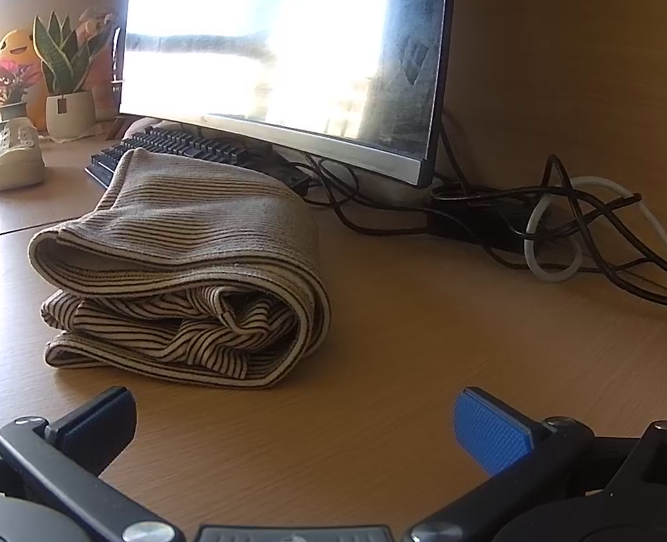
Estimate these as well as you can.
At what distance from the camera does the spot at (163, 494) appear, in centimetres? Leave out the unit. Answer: 16.7
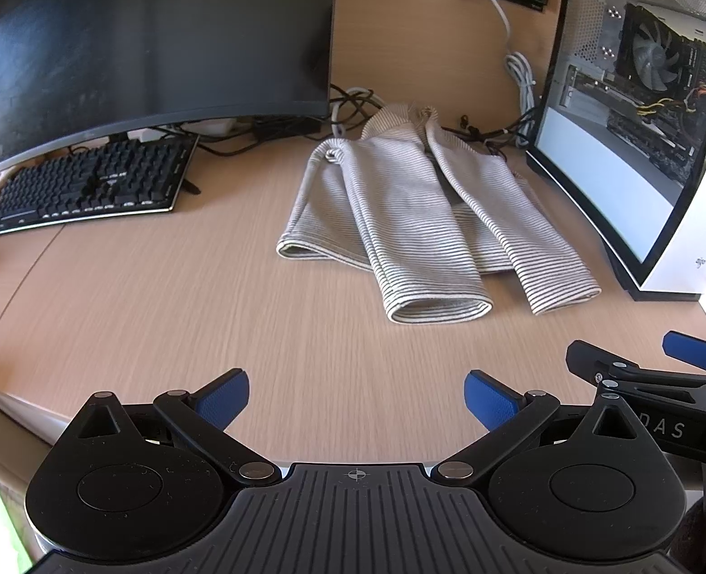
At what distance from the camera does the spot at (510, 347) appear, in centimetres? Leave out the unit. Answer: 24.6
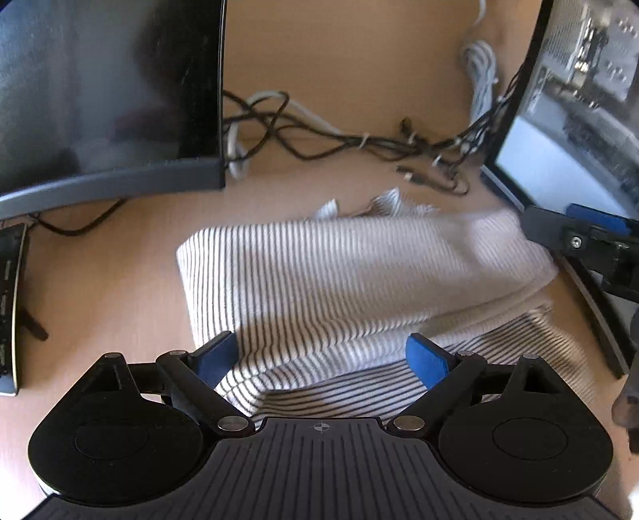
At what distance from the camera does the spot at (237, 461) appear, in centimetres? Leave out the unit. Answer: 4.7
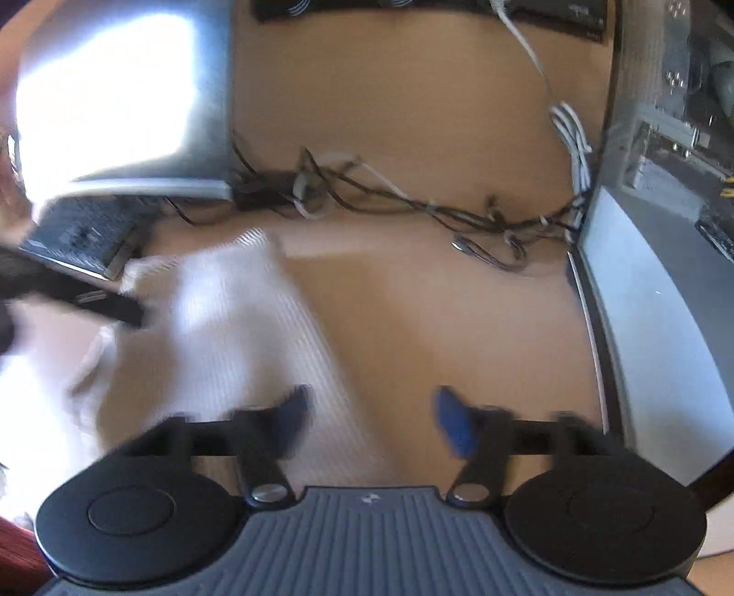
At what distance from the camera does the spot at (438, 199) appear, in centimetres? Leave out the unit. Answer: 46.8
